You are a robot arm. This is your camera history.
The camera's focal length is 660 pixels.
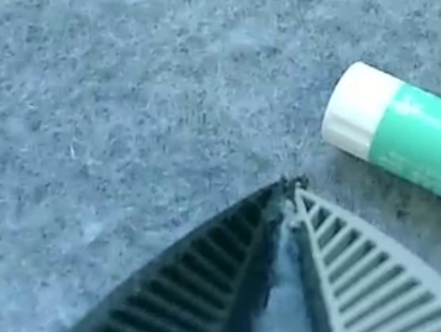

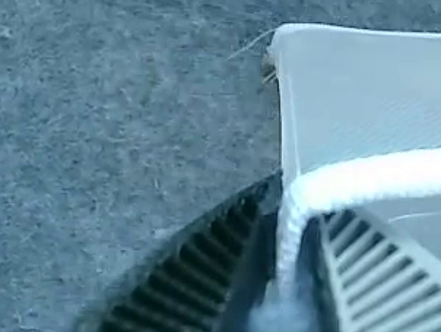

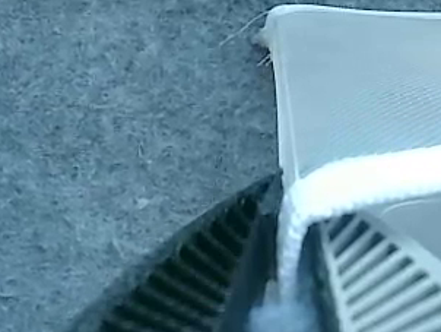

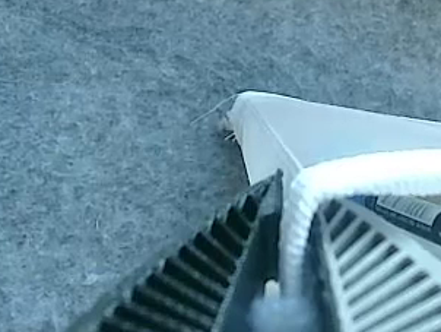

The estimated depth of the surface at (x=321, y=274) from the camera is 4.5 in.
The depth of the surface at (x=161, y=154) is 11.8 in.
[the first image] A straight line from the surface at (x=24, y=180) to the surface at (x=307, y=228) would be 3.3 in long.
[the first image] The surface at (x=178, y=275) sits 4.3 in from the camera.
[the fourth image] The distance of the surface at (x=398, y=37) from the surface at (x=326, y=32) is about 1.5 in.
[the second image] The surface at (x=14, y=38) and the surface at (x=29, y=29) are 0.3 in apart.
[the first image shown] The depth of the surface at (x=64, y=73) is 7.0 in.
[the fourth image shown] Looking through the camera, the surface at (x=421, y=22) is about 12.9 in away.
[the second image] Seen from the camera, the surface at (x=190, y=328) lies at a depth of 3.9 in.
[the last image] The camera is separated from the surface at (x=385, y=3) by 13.0 in.
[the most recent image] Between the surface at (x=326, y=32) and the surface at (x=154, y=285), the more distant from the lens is the surface at (x=326, y=32).
